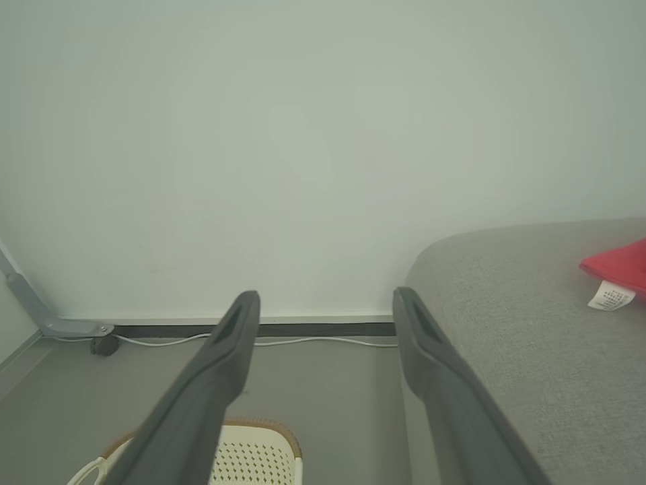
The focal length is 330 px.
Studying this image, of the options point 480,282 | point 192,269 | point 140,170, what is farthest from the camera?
point 192,269

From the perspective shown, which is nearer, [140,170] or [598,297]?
[598,297]

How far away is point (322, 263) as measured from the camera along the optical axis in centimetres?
73.5

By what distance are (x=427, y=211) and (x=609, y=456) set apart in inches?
19.76

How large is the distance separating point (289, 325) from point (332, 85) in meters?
0.553

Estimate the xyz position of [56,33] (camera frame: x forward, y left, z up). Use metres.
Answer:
(0.558, 0.456, 0.358)

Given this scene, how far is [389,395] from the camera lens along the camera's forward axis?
25.92 inches

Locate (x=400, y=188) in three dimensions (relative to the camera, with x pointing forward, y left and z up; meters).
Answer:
(0.632, -0.145, 0.104)

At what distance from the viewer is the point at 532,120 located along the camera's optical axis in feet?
1.807

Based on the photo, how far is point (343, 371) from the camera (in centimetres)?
72.9

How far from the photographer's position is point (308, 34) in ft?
1.732

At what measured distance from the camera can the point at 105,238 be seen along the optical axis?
2.500ft

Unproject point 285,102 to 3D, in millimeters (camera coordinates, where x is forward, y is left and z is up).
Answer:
(580, 66, 242)

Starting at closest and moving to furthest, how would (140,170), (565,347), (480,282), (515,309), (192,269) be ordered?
(565,347), (515,309), (480,282), (140,170), (192,269)

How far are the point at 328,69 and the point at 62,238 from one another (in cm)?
72.7

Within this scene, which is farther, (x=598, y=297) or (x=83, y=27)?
(x=83, y=27)

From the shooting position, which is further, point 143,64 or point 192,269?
point 192,269

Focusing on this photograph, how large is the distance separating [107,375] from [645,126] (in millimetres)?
1224

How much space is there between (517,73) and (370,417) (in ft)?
2.121

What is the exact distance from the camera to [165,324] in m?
0.867

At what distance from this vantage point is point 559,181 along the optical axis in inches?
23.40

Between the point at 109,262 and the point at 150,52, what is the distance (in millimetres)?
498

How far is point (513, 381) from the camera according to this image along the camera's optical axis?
0.255 m
